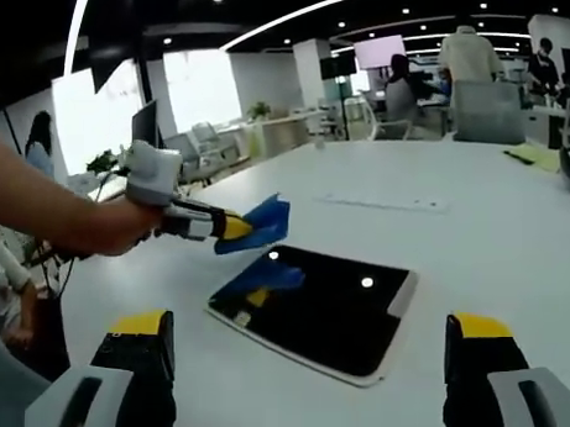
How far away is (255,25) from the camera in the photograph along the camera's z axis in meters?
4.014

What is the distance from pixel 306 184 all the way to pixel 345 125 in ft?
11.275

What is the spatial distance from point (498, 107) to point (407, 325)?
62.21 inches

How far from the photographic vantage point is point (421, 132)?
2.238 metres

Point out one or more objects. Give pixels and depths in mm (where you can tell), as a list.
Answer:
- cloth (259,222): 377 mm
- mirror (319,311)

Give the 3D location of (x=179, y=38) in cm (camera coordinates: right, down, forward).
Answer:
(-203.8, -325.1, 381.7)

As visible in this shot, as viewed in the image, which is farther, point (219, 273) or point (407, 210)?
point (407, 210)

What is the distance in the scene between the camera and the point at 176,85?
4.230 meters

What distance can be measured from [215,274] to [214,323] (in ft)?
0.358

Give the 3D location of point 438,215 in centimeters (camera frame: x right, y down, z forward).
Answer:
(26.5, 0.6, 39.8)

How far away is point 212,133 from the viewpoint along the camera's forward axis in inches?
155.45

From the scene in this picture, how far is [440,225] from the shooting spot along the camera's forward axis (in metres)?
0.369

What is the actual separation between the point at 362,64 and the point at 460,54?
139.4cm

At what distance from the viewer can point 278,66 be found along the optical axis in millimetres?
5747

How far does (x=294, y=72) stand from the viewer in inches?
239.71

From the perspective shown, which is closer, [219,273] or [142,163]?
[142,163]

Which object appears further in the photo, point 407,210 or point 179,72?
point 179,72

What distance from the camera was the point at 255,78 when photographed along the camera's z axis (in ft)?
17.637
